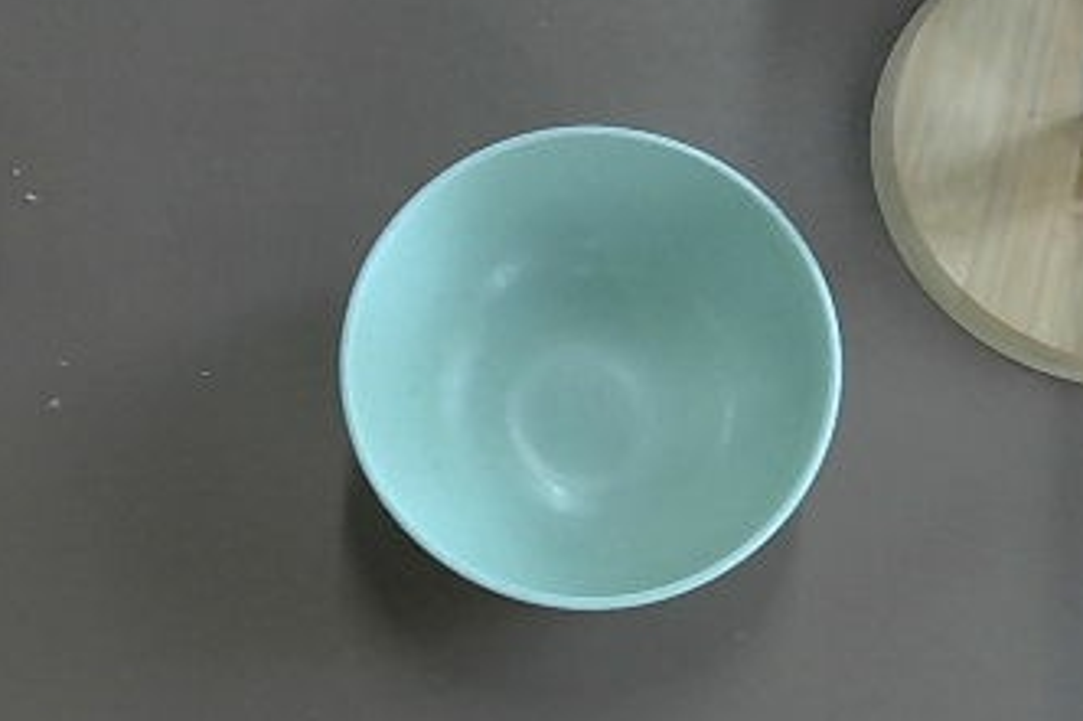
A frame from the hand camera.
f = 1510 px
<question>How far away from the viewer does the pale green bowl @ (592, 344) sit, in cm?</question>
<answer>Around 45.0 cm.</answer>
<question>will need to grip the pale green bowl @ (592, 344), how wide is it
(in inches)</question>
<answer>It measures about 5.3 in.</answer>
